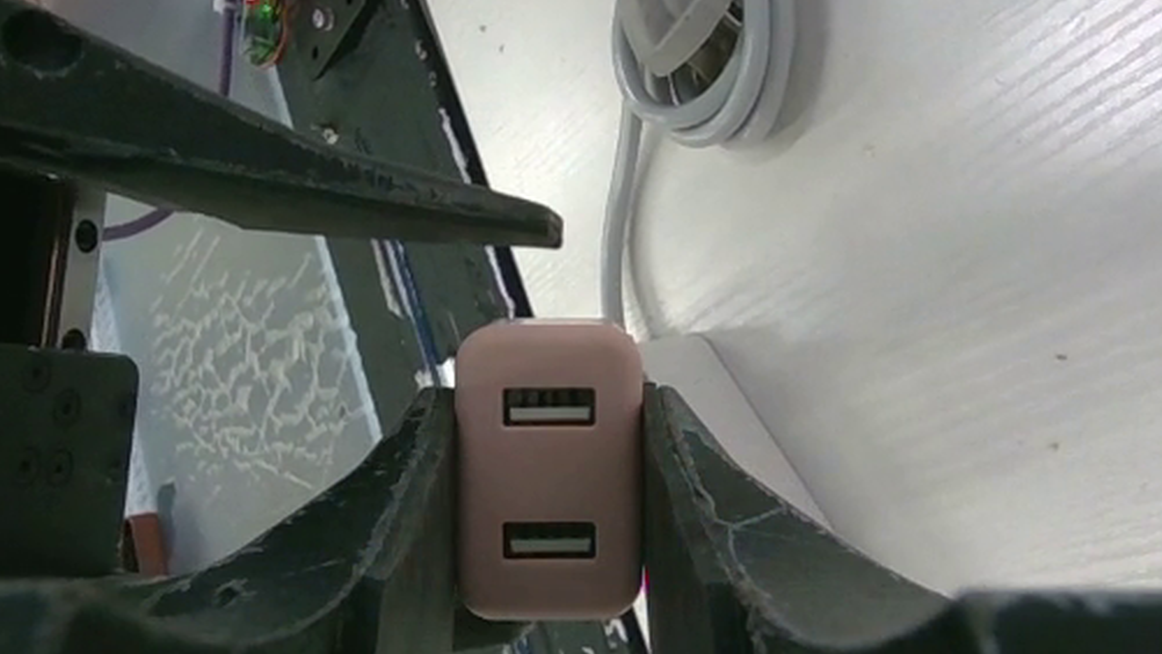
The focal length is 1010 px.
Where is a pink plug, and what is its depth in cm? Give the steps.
Pixel: (553, 469)
Edges: (549, 321), (549, 620)
Size in the image = 620 - 321 = 299 px
Physical size ≈ 4.1 cm
Depth = focal length × physical size / size in the image = 1010 × 4.1 / 299 = 13.8 cm
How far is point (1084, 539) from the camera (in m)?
0.23
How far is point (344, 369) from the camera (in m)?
0.48
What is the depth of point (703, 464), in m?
0.11
